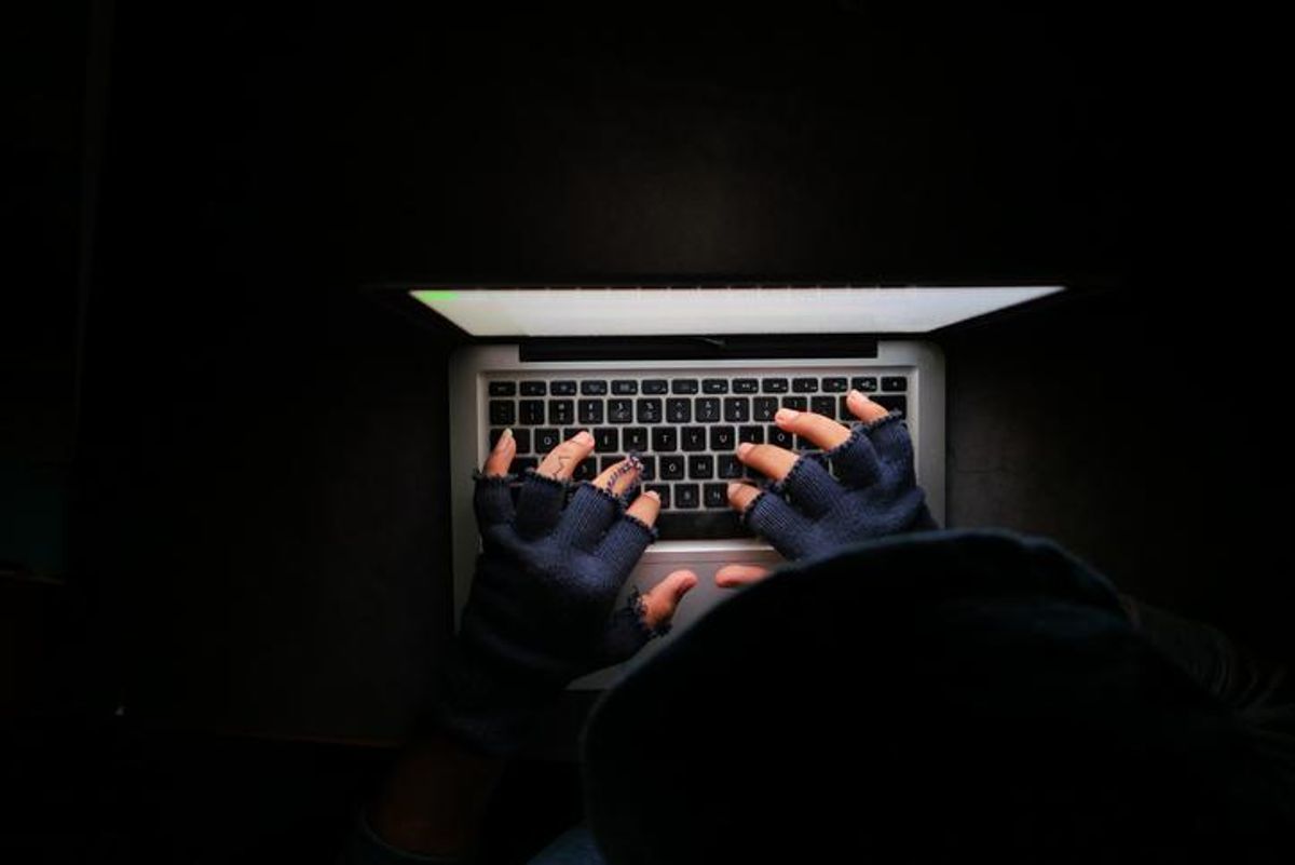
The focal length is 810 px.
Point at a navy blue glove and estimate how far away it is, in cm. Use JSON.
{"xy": [539, 604], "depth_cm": 45.1}
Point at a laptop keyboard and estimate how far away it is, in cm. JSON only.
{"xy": [678, 430], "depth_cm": 48.0}
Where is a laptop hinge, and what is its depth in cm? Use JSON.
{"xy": [694, 347], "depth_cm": 47.6}
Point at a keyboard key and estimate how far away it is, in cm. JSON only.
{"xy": [700, 525], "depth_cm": 47.9}
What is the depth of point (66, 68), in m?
0.480
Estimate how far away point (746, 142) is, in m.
0.490
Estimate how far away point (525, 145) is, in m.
0.489
